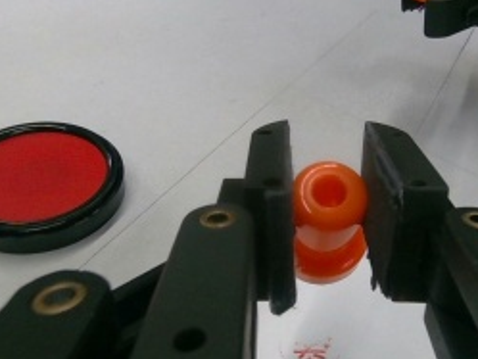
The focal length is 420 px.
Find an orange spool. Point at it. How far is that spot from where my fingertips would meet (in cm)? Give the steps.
Where the fingertips would meet: at (315, 179), depth: about 10.8 cm
Orange spool: at (329, 194), depth: about 9.9 cm
Ahead = object depth - fingertip depth = 9.9 - 10.8 = -0.9 cm
Right of the fingertips: about 0.3 cm
Down from the fingertips: about 0.4 cm
Straight-line distance = sqrt(ahead^2 + right^2 + down^2) = sqrt((-0.9)^2 + 0.3^2 + 0.4^2) = 1.0 cm
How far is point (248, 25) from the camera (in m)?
0.338
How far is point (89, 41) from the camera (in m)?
0.277
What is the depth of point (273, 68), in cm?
30.1
